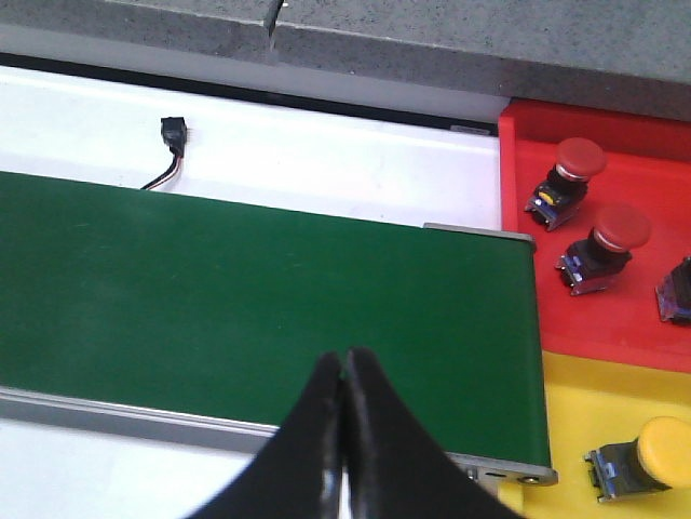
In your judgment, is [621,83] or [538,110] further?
[538,110]

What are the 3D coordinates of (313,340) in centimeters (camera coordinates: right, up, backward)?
(-1.7, -5.6, -32.2)

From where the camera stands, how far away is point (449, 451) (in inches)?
11.40

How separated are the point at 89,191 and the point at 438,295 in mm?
250

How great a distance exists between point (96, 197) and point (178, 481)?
196 millimetres

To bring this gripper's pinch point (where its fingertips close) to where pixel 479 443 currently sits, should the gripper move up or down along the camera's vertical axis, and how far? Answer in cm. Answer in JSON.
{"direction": "down", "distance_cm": 7.5}

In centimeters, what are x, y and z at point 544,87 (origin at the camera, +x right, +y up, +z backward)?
(17.3, 13.6, -45.7)

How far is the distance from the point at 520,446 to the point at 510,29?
1.124ft

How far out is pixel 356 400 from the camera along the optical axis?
90 millimetres

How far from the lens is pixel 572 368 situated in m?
0.37

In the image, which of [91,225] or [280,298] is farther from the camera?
[91,225]

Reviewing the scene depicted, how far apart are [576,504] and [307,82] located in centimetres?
40.6

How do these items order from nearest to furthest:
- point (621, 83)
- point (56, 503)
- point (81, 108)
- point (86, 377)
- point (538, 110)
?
point (86, 377) → point (56, 503) → point (621, 83) → point (538, 110) → point (81, 108)

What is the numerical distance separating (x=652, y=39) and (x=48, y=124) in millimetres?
549

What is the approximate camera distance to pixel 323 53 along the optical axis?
465 mm

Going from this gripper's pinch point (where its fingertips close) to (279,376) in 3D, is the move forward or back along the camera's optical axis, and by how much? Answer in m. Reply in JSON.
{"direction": "forward", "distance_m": 0.192}

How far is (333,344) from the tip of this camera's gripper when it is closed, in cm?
20.6

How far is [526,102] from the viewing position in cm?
47.8

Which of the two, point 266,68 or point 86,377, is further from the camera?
point 266,68

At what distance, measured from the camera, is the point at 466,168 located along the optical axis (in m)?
0.50

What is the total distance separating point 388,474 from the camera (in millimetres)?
69

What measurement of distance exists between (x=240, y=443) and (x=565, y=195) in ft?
1.00

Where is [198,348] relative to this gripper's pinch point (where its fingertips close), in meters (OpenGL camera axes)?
(-0.088, -0.028, -0.198)

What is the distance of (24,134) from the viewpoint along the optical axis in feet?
1.63

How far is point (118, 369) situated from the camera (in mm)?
305

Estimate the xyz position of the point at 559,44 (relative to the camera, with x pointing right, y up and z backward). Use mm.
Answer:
(184, 170, -452)

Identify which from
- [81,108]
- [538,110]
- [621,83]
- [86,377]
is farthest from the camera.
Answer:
[81,108]
